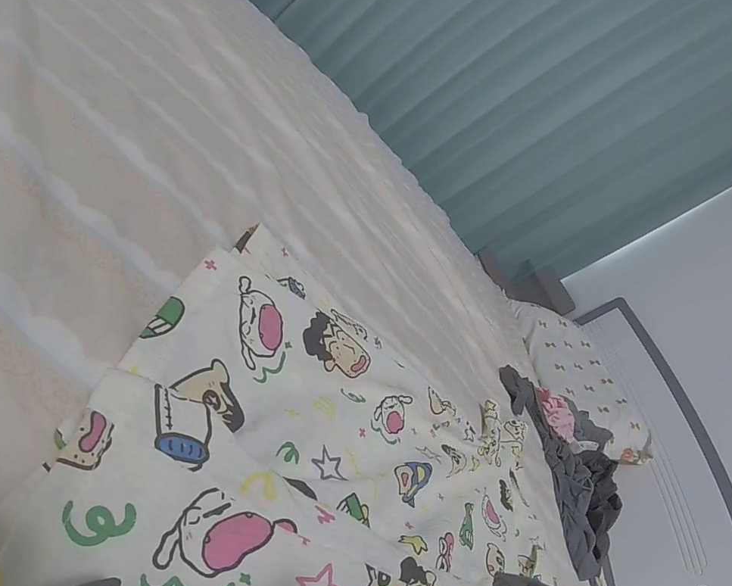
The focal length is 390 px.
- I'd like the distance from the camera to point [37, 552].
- Close to 0.074 m.
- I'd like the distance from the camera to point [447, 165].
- Close to 1.655 m.
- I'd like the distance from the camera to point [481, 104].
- Close to 1.500 m.
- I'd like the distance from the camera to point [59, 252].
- Close to 0.154 m.
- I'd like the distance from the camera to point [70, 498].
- Close to 0.090 m.
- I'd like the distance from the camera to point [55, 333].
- Close to 0.131 m.
